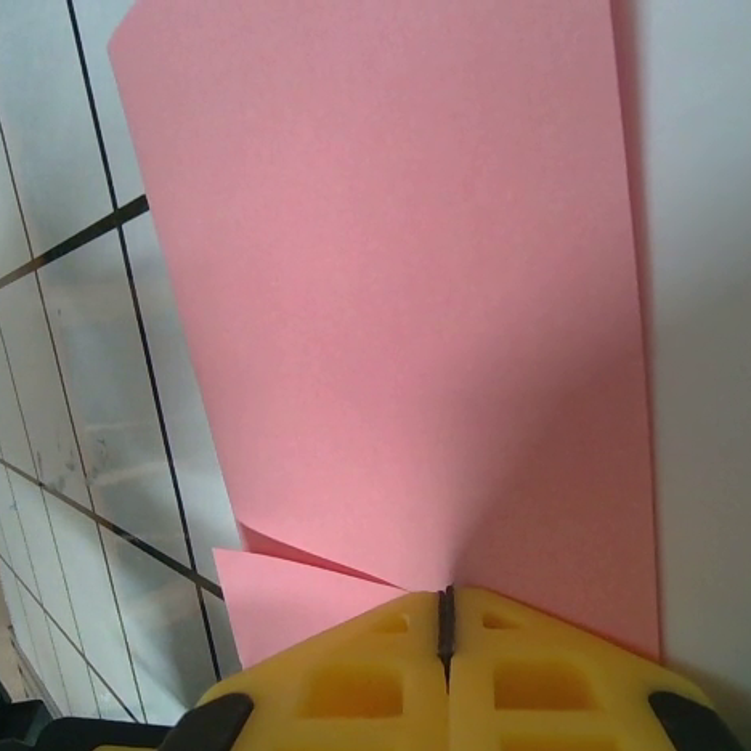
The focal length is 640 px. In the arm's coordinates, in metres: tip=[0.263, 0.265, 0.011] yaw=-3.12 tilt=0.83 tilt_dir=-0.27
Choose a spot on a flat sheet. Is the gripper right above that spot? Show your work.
Flat sheet: at (405, 307)
Going straight down, the gripper lands at: (462, 617)
Gap right in the picture ≈ -0.008 m
Gap up in the picture ≈ 0.045 m
Picture right, in the arm's axes = (cos(yaw), sin(yaw)) = (cos(-3.12), sin(-3.12)) = (-1.000, -0.022)
Picture up, in the arm's axes = (-sin(yaw), cos(yaw)) = (0.022, -1.000)
Move = gap right · picture right + gap up · picture up = -0.008 · (-1.000, -0.022) + 0.045 · (0.022, -1.000) = (0.009, -0.045) m
Target = tip + move = (0.263, 0.265) + (0.009, -0.045) = (0.272, 0.220) m
Length of the move = √(0.009² + (-0.045)²) = 0.046 m
Lined up (within 0.02 m)? 0.046 ≥ 0.02, so no
